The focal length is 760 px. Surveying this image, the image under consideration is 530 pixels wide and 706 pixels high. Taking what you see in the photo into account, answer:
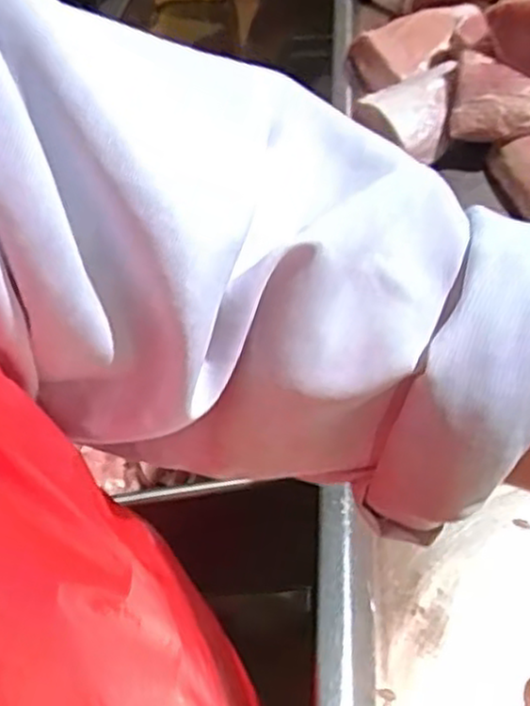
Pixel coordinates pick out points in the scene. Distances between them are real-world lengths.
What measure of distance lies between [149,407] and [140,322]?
3.6 centimetres

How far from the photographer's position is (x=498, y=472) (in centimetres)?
26.4

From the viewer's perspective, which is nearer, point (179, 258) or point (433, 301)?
point (179, 258)

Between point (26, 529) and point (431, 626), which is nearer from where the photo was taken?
point (26, 529)

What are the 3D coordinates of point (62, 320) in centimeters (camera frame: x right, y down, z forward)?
(-6.2, -1.0, 23.3)

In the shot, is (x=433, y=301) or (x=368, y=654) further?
(x=368, y=654)

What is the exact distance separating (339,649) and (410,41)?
0.882 m

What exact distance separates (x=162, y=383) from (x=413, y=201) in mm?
108

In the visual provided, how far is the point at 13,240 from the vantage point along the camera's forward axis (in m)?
0.210

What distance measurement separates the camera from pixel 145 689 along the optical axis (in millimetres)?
240

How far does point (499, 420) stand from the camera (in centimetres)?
25.1

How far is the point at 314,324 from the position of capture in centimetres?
26.4

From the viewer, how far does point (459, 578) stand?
1.943ft

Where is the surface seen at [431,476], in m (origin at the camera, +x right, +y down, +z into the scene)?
(0.061, 0.046, 0.275)

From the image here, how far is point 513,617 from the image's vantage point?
57.4cm

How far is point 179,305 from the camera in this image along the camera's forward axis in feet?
0.769

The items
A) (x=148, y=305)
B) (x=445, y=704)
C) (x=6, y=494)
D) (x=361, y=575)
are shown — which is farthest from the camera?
(x=361, y=575)

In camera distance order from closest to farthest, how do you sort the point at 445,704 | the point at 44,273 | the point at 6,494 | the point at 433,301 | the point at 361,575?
the point at 6,494, the point at 44,273, the point at 433,301, the point at 445,704, the point at 361,575

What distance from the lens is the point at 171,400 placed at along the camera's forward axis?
0.264 m

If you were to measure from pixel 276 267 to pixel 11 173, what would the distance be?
3.53 inches

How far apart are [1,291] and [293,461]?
0.141 meters

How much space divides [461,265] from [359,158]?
0.064m

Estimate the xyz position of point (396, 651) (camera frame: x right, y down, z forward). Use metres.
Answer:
(0.099, 0.224, 0.556)
